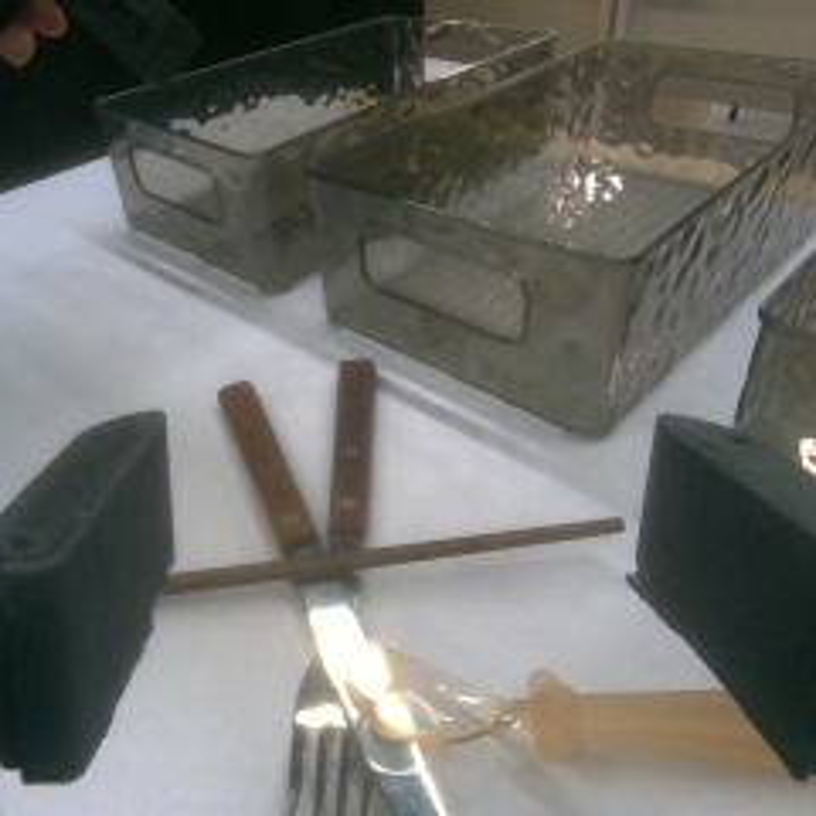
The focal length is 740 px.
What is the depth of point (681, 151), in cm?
45.6
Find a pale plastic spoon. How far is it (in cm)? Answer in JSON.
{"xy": [426, 705], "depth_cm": 20.3}
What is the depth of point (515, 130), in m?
0.424
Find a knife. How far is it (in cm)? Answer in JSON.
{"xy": [341, 644], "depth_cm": 22.0}
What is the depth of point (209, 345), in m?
0.360
